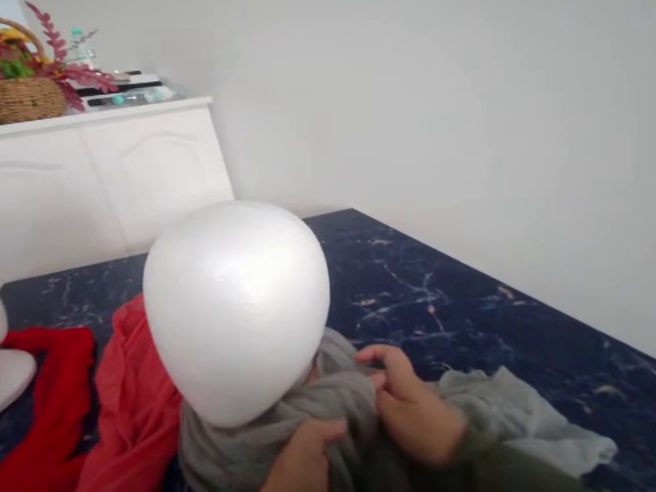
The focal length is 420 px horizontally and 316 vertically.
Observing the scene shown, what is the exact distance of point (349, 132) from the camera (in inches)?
67.99

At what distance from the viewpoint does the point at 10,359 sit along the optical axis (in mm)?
547

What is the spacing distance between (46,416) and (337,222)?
0.693 metres

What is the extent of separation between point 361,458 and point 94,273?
69.6cm

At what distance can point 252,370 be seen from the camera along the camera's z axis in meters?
0.343

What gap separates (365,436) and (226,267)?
0.624ft

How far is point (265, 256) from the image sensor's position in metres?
0.344

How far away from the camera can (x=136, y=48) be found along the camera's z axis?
1.385 m

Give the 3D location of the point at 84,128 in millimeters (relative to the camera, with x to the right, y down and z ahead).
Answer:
(-584, -366, 887)

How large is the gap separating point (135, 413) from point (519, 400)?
14.10 inches

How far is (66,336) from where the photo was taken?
0.612m

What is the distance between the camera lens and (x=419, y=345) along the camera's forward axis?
563mm

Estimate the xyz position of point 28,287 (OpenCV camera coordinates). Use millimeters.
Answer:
(-630, 117, 844)

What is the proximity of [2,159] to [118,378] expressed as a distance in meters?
0.687

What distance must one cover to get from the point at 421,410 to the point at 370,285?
1.149 ft

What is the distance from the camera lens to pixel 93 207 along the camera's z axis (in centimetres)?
96.8

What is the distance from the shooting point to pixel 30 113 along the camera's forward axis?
756 millimetres

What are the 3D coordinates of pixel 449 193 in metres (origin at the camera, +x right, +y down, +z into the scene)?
(0.503, -0.301, 1.830)
